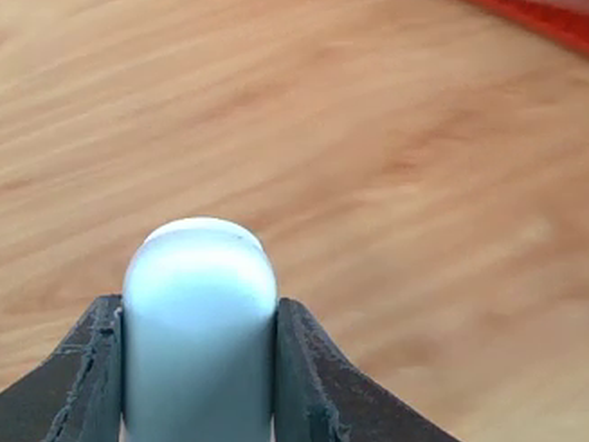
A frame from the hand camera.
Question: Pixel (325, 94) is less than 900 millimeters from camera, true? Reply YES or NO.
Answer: YES

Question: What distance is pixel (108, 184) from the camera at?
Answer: ~432 millimeters

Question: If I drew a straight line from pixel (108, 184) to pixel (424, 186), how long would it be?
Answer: ~187 millimeters

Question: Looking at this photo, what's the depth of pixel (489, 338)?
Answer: ~450 millimeters

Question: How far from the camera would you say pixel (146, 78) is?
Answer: ~464 millimeters

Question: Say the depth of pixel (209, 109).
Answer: ~466 millimeters

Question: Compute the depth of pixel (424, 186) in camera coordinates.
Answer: ~478 millimeters

